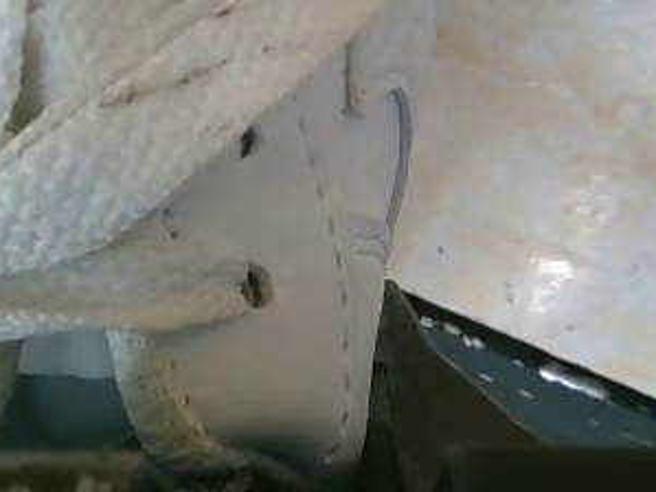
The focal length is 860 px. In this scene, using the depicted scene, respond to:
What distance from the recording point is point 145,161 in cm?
7.4

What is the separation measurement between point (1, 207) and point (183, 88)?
0.018 metres

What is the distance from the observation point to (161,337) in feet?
0.255

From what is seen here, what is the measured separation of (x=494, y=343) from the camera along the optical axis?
0.742 ft

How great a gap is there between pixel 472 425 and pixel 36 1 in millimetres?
57

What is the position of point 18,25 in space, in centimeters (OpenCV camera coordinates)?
(-2.6, -1.9, 7.3)

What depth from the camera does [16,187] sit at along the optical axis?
0.072 m

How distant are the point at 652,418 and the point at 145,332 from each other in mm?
188

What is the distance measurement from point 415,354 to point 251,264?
0.113 ft

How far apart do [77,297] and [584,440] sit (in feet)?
0.618

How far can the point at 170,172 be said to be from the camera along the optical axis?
75 millimetres

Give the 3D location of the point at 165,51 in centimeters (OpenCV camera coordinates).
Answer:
(-1.4, -1.7, 7.5)

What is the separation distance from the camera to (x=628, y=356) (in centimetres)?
22.3

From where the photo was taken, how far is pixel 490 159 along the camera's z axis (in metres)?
0.205

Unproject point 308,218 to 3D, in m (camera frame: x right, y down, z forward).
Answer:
(-0.002, -0.003, 0.086)

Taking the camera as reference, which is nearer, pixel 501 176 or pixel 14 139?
pixel 14 139

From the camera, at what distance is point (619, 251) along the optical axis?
0.210m

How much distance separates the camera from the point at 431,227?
215mm
